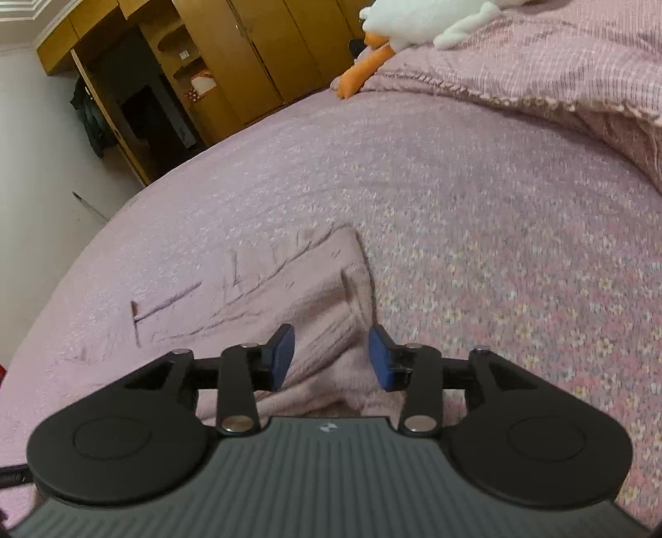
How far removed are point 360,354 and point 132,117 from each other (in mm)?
3749

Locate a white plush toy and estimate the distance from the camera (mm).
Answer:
(426, 20), 537 mm

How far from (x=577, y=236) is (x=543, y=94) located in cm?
23.5

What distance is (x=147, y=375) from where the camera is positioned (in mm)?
73

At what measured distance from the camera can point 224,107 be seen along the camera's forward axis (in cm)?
229.6

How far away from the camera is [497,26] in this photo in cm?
40.9

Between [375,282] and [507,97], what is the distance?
364 mm

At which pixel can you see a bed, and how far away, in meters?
(475, 215), 0.250 meters

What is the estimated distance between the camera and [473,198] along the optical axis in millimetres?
269

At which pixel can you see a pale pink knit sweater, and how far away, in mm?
(265, 314), 249 mm

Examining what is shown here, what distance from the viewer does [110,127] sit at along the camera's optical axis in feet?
6.69

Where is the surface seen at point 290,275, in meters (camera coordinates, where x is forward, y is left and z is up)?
(0.278, 0.039, -0.011)

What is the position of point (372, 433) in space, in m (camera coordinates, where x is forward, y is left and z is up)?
(0.055, -0.008, -0.034)

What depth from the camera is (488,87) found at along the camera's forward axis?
1.303 feet

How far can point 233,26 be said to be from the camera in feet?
5.96

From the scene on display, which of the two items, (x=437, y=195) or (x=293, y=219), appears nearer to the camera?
(x=437, y=195)

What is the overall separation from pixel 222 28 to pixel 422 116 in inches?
90.18

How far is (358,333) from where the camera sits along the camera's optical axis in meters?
0.19

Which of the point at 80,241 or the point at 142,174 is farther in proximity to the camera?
the point at 142,174

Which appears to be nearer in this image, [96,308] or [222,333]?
[222,333]

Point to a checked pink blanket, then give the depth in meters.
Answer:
(558, 74), 0.265 meters
